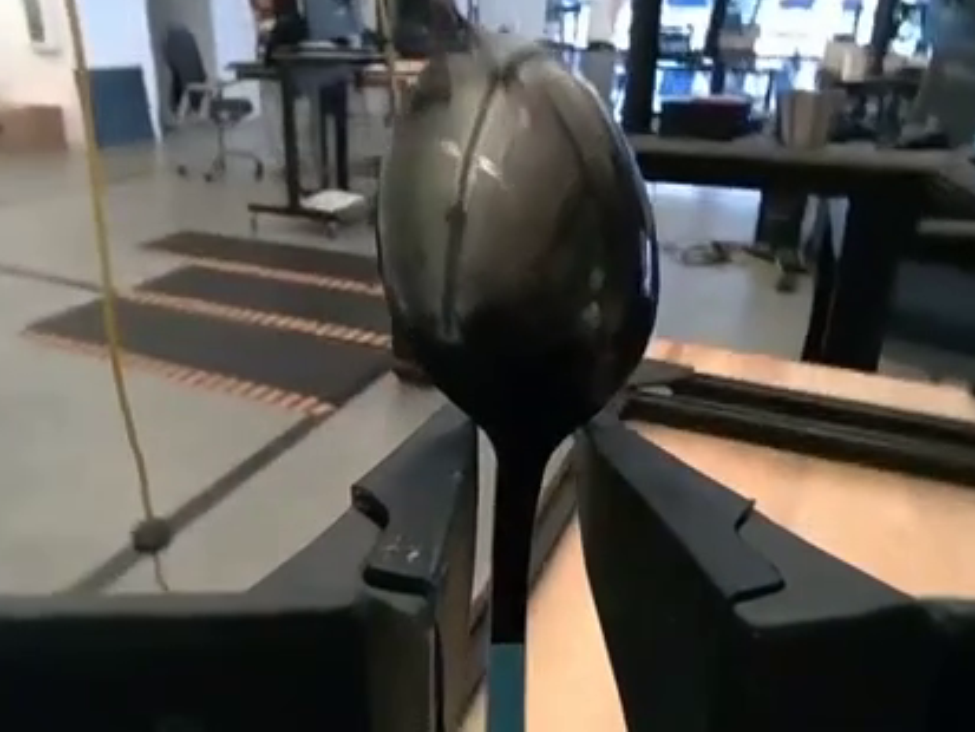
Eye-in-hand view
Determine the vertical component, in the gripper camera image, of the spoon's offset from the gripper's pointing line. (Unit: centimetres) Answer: Approximately 3.4cm up.
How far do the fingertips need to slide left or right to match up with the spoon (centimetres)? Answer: Maybe 0.5cm left.
